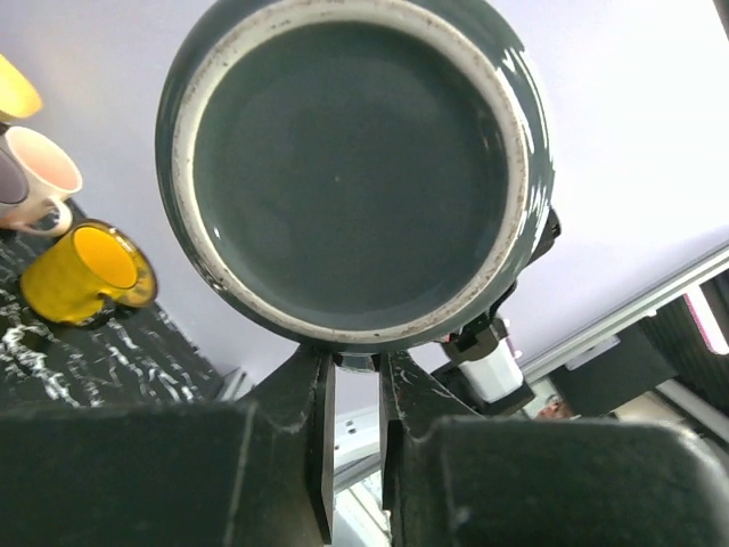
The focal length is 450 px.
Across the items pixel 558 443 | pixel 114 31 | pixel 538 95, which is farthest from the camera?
pixel 114 31

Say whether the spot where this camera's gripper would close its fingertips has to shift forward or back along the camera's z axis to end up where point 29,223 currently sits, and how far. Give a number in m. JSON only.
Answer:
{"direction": "forward", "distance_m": 0.359}

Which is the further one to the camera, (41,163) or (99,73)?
(99,73)

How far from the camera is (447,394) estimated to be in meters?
0.09

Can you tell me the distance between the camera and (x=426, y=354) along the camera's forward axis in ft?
2.69

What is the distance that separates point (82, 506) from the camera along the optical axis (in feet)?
0.10

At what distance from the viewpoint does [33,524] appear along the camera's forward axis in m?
0.03

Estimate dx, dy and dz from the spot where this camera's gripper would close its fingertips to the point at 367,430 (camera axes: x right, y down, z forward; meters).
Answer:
(0.003, 0.160, 0.372)

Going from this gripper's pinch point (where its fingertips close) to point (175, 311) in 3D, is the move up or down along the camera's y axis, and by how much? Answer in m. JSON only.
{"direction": "down", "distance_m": 0.037}

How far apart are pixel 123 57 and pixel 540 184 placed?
785 mm

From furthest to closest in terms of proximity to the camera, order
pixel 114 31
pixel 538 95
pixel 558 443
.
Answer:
pixel 114 31 > pixel 538 95 > pixel 558 443

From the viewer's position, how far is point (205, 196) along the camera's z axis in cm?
9.0

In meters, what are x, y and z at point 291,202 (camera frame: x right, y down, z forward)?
(-0.015, -0.015, 0.089)

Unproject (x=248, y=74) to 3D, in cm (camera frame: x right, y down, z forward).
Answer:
(-2.1, -3.7, 8.0)

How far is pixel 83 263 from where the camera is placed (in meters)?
0.47

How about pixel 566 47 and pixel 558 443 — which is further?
pixel 566 47

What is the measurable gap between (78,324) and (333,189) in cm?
53.8

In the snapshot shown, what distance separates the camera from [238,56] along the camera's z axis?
78mm

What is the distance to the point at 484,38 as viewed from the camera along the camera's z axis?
0.08m

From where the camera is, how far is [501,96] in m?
0.08

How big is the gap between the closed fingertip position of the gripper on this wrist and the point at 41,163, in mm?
530

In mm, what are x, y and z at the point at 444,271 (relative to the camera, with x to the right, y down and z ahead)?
(17, -1, 95)

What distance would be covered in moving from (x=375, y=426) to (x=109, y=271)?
35.4 cm

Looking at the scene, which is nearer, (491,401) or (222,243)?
(222,243)

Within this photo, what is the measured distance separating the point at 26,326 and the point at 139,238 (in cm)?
30.6

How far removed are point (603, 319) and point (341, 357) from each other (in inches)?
32.57

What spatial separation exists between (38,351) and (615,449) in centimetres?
56.0
